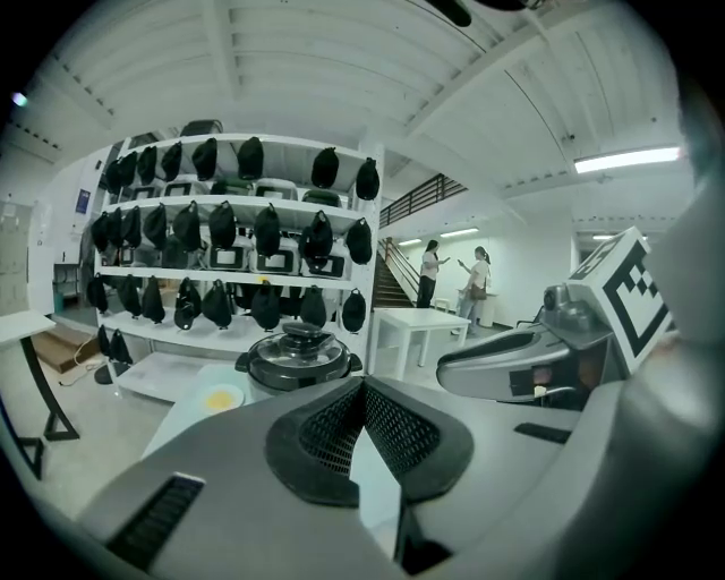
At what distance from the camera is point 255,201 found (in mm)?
776

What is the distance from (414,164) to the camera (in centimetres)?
341.2

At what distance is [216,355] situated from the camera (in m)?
1.323

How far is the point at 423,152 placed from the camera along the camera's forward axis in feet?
5.564

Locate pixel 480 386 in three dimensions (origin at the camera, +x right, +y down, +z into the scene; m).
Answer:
(0.085, 0.067, 0.097)

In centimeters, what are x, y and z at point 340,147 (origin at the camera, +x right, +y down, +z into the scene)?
(-12.3, -90.1, 87.5)

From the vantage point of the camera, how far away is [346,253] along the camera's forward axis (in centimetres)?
117.4

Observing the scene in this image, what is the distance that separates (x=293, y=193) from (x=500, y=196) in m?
3.270

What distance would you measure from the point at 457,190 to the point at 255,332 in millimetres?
4458

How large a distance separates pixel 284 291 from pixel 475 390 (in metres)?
1.870

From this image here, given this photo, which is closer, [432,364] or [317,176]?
[317,176]

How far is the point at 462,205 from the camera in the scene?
3370 mm

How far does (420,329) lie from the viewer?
50.41 inches

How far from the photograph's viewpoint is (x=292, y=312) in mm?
1732

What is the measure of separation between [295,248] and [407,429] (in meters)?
1.151

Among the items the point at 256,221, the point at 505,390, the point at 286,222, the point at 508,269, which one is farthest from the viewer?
the point at 508,269

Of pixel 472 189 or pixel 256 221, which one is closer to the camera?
pixel 256 221

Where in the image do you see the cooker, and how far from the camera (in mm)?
(300, 359), 340 mm
